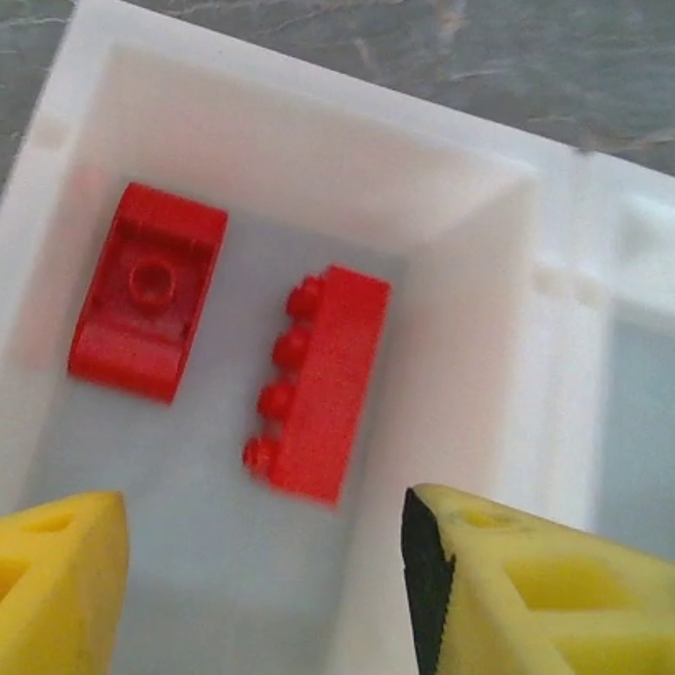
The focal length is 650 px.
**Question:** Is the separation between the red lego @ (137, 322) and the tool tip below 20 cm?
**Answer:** yes

